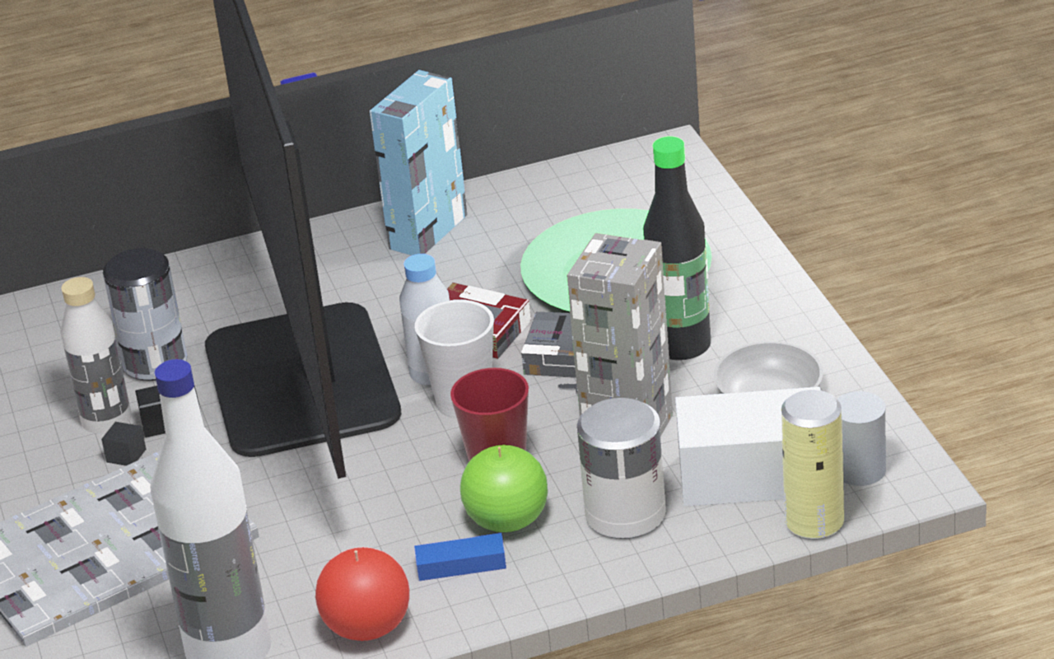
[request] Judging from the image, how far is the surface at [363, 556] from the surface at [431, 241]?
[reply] roughly 0.60 m
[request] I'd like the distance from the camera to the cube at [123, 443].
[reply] roughly 2.54 m
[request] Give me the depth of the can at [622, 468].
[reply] roughly 2.35 m
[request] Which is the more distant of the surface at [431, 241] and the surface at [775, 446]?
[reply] the surface at [431, 241]
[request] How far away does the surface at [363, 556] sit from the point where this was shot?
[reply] roughly 2.29 m
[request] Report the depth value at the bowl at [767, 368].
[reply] roughly 2.58 m
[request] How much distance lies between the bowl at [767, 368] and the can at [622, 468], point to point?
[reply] roughly 0.29 m
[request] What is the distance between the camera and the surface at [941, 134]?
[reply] roughly 4.10 m
